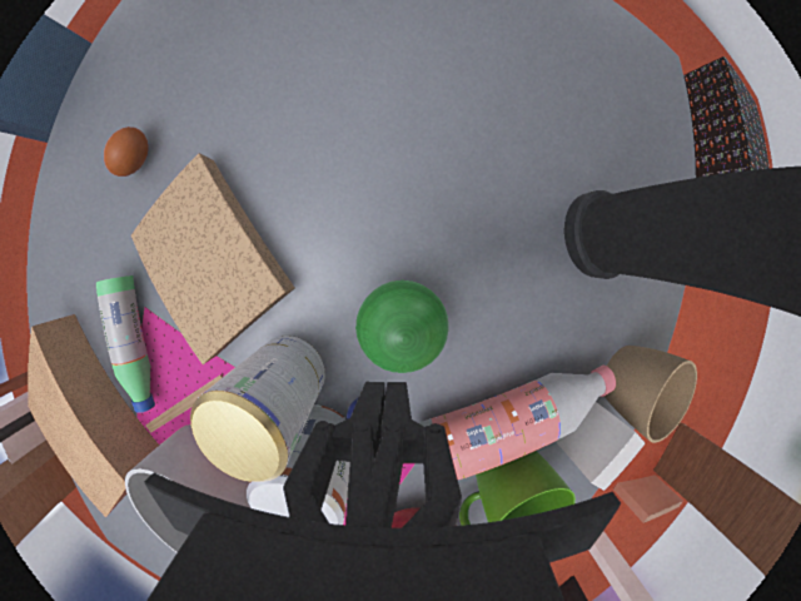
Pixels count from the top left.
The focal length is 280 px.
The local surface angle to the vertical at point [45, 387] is 90°.
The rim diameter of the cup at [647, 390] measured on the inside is 8.7 centimeters.
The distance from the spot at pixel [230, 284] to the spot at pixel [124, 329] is 15.4 centimeters.
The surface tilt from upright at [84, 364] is 0°.
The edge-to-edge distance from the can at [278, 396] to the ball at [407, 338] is 4.5 centimeters.
